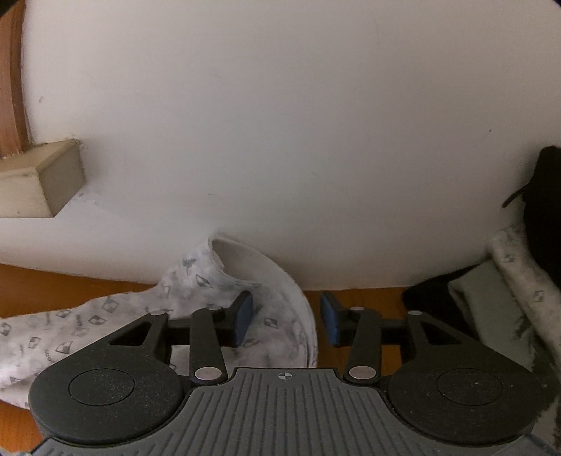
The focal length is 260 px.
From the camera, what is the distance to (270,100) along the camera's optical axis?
0.100 metres

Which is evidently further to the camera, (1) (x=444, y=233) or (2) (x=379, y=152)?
(1) (x=444, y=233)

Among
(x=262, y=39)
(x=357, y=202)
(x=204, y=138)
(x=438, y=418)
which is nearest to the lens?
(x=438, y=418)

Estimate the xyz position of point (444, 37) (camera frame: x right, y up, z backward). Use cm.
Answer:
(7.5, 9.5, -8.1)

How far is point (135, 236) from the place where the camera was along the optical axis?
13.5 centimetres

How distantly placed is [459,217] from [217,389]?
17.3 centimetres

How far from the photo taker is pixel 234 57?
8.6 cm

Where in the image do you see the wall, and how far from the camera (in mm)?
[281, 122], 107 mm

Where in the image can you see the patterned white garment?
[196,291]

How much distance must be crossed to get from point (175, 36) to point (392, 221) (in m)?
0.148

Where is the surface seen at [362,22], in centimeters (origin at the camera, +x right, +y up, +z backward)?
(3.1, 8.9, -8.0)

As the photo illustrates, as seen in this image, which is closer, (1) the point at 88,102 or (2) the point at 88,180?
(1) the point at 88,102

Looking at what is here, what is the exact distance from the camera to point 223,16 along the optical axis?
0.074 meters

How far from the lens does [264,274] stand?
0.138 m

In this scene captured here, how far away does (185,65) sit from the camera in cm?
8.5

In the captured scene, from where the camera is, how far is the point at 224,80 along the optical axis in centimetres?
9.2

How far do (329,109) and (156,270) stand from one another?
0.137m

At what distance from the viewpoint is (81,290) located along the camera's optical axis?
14.4 centimetres

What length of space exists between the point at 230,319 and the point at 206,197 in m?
0.063
